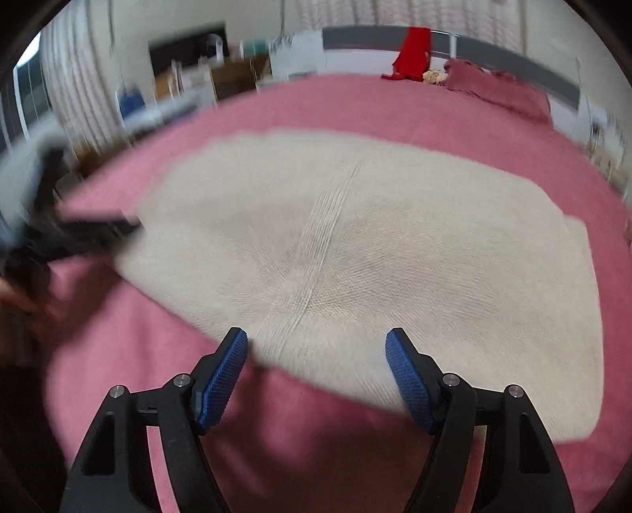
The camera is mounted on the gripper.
1. Find the depth of the surface at column 170, row 388. Measure in centimeters. Roughly is fine. Digits only.
6
2. In this image, is the surface at column 463, row 300 over 5.2 cm away from the camera? True or false?
True
3. I'd like the distance from the camera to the cream knitted sweater at column 356, row 245. Measure in centimeters. Roughly is fine. Digits only.
15
4. Find the distance between the surface at column 158, row 296 and the cream knitted sweater at column 356, row 245. Measure in centimeters. Roughly is fine. Digits only.
14
5. Does the surface at column 158, row 296 or the surface at column 342, row 344 sit farther from the camera?
surface at column 158, row 296
6. Find the depth of the surface at column 223, row 461. Measure in centimeters. Roughly is fine. Digits only.
8
7. For the surface at column 502, row 146 and the surface at column 302, row 257, whose distance to the camera is larger?
surface at column 502, row 146
